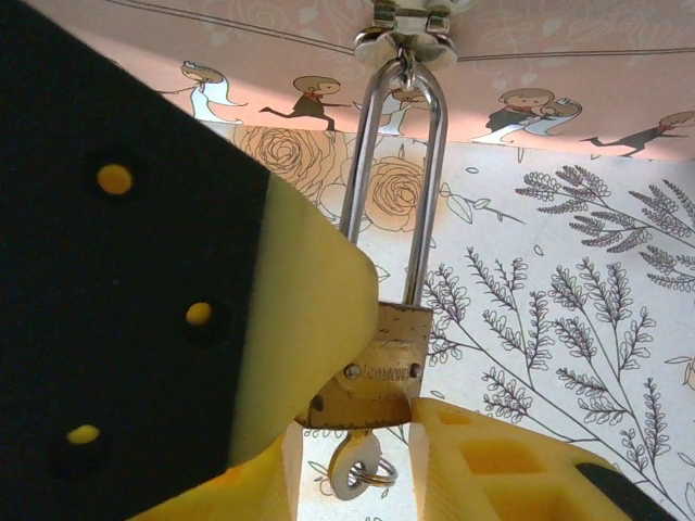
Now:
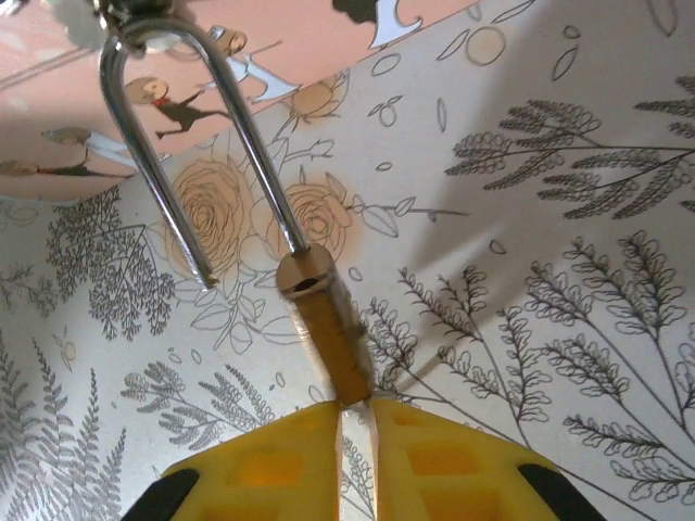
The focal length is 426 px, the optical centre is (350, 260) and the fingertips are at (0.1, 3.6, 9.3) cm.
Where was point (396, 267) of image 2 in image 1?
[465, 245]
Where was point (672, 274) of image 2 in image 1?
[629, 291]
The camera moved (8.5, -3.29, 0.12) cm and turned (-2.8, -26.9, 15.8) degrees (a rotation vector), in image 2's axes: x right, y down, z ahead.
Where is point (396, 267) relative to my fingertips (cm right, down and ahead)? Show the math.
In image 1: (465, 245)
Lens distortion: small
Without the rotation = (465, 245) rotated by (2.8, 26.9, -15.8) degrees = (716, 143)
Disparity in x = 716 - 396 = 320 px
Pixels from centre = 716 - 350 = 366 px
Depth = (focal length · move right - pixels from centre · move ahead) / disparity = (426 · 8.5 - 366 · 0.12) / 320 = (3621 - 43.92) / 320 = 3577.08 / 320 = 11.2 cm
Right of the camera = (x - centre x) · depth / focal length = (396 - 350) · 11.2 / 426 = 1.2 cm
Down from the camera = (y - centre y) · depth / focal length = (267 - 260) · 11.2 / 426 = 0.2 cm
Offset = (right, down, depth) - fingertips = (1.2, 0.2, 11.2) - (0.1, 3.6, 9.3) = (1.1, -3.4, 1.9) cm
Between the fingers? no
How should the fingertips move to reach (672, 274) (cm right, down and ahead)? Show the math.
In image 1: (629, 291)
Lens distortion: small
Without the rotation = (629, 291) rotated by (2.8, 26.9, -15.8) degrees = (1082, 114)
Disparity in x = 1082 - 672 = 410 px
Pixels from centre = 1082 - 350 = 732 px
Depth = (focal length · move right - pixels from centre · move ahead) / disparity = (426 · 8.5 - 732 · 0.12) / 410 = (3621 - 87.84) / 410 = 3533.16 / 410 = 8.6 cm
Right of the camera = (x - centre x) · depth / focal length = (672 - 350) · 8.6 / 426 = 6.5 cm
Down from the camera = (y - centre y) · depth / focal length = (274 - 260) · 8.6 / 426 = 0.3 cm
Offset = (right, down, depth) - fingertips = (6.5, 0.3, 8.6) - (0.1, 3.6, 9.3) = (6.4, -3.3, -0.7) cm
Between the fingers? no
